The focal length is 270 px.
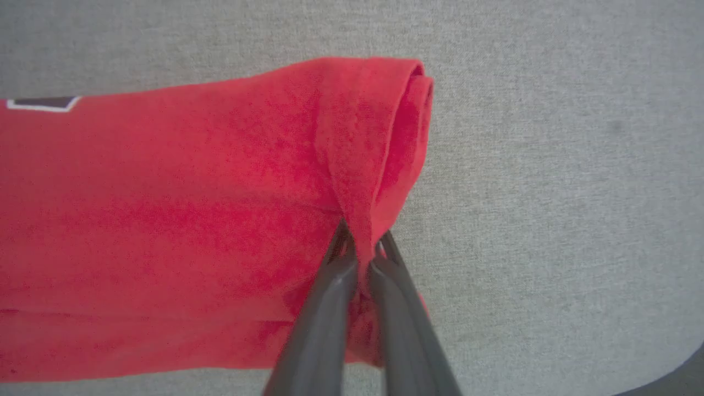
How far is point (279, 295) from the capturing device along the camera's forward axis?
0.116m

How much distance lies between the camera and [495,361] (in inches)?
5.53

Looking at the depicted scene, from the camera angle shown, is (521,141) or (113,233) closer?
(113,233)

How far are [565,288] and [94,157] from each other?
0.230 metres

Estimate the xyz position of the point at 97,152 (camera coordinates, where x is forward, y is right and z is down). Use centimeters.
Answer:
(10.7, -10.5, -1.9)

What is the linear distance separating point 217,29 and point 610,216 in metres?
0.219

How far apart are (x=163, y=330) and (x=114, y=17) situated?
0.148 meters

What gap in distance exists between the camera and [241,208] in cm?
11.4

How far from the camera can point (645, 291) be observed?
142 mm

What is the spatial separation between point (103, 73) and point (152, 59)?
0.079 feet

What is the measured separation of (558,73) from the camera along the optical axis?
0.447ft

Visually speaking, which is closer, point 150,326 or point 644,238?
point 150,326

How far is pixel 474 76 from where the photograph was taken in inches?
5.20

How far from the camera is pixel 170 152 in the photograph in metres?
0.108

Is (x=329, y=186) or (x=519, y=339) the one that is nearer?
(x=329, y=186)

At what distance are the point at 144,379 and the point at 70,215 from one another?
89mm

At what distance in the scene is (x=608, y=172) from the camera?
0.454 ft

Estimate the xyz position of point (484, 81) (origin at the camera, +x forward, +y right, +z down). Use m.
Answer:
(0.133, 0.065, -0.057)

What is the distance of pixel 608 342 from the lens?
0.145 metres

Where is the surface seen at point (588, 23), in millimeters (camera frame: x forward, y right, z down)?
(138, 126, -93)

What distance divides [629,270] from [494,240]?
0.082 m
